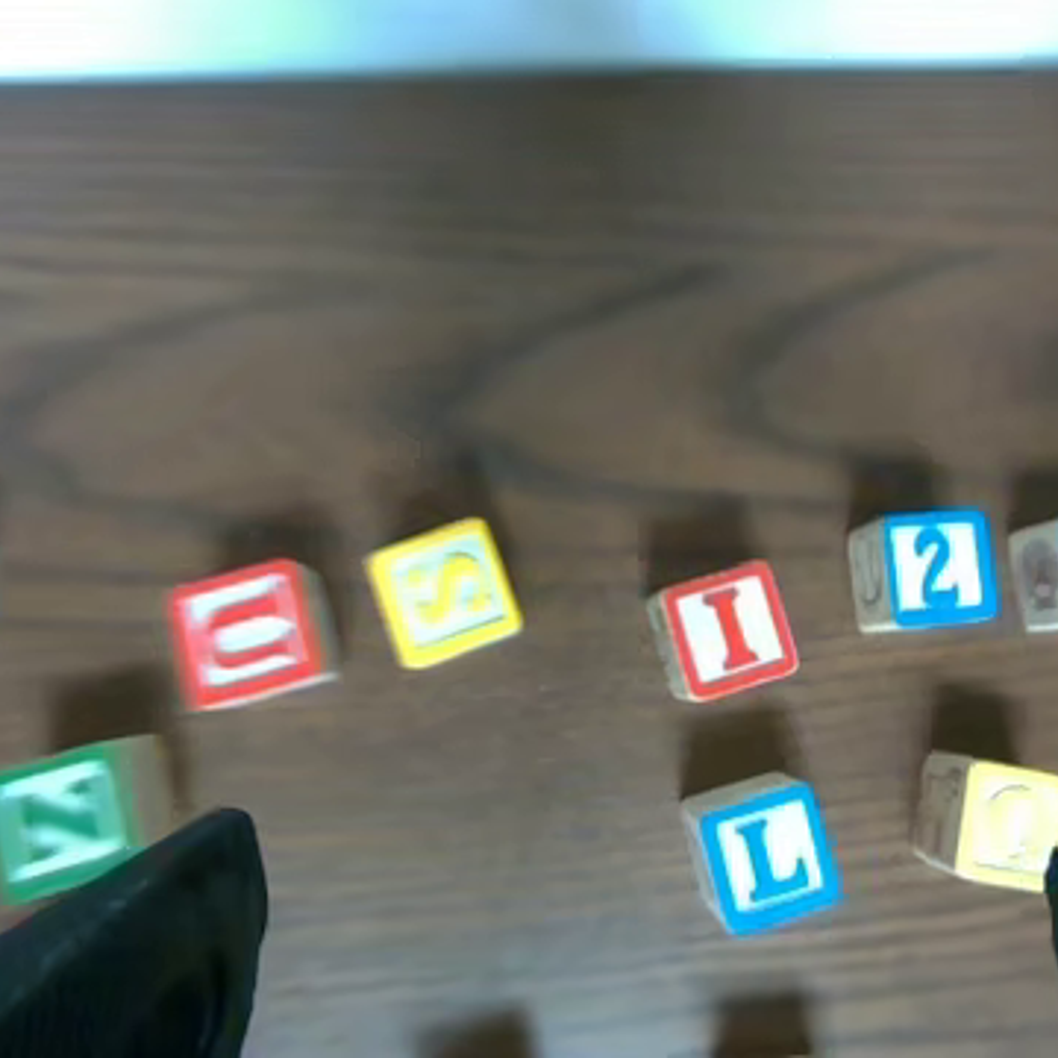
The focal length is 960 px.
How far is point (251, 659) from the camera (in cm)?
22.6
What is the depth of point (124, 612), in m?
0.252
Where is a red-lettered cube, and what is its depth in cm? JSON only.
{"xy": [248, 615], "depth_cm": 22.7}
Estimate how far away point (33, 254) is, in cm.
26.3
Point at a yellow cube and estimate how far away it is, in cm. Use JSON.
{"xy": [439, 574], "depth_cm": 23.5}
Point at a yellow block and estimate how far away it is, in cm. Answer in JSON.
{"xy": [1018, 797], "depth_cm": 24.7}
